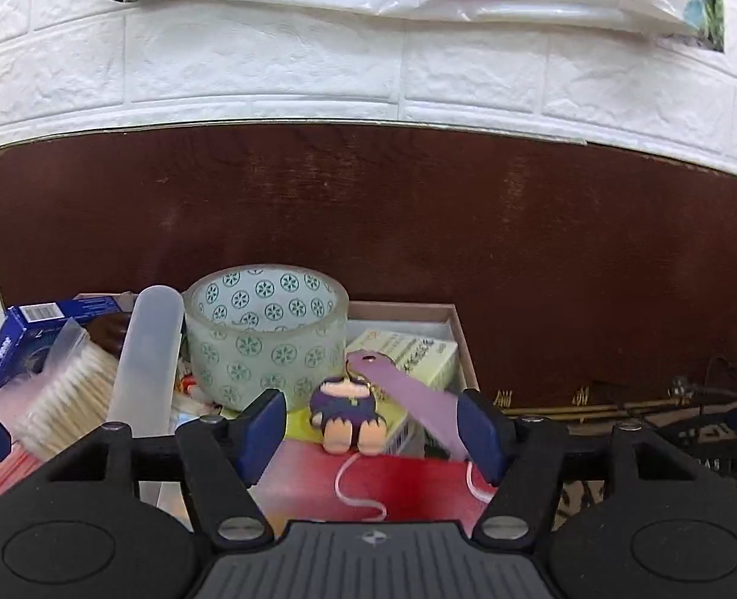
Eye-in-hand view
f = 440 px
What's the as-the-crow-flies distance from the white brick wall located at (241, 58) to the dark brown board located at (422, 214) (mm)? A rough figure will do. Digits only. 166
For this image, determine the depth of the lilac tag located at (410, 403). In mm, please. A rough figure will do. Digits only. 204
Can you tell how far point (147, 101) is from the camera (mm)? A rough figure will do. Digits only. 276
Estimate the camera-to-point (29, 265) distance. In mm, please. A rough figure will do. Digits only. 313
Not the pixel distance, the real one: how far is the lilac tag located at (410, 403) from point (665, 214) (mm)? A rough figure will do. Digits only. 252
